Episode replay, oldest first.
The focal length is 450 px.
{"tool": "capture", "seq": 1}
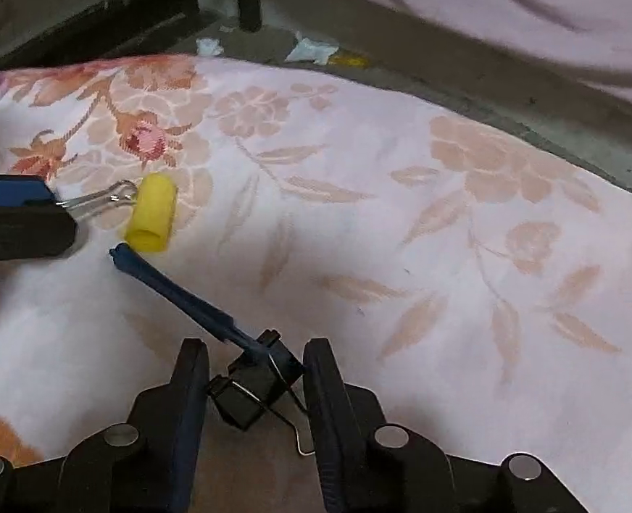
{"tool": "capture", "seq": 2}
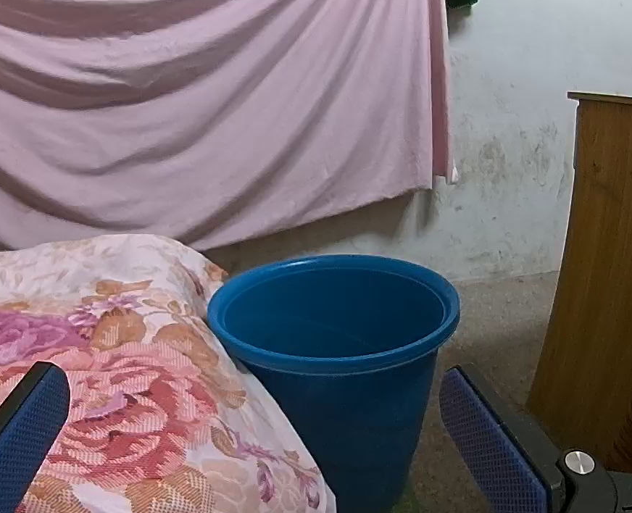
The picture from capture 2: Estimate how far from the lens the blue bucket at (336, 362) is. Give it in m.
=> 0.337
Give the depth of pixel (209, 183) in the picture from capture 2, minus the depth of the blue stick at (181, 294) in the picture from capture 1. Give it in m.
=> 1.029
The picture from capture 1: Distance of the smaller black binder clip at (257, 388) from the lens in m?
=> 0.112
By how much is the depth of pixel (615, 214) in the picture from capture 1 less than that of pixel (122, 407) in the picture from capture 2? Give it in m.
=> 0.053
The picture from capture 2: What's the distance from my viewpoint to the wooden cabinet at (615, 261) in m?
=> 0.666
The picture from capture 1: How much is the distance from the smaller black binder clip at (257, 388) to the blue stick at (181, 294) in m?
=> 0.043
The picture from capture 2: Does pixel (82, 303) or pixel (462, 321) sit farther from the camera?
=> pixel (462, 321)
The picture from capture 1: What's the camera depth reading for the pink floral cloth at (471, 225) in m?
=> 0.149
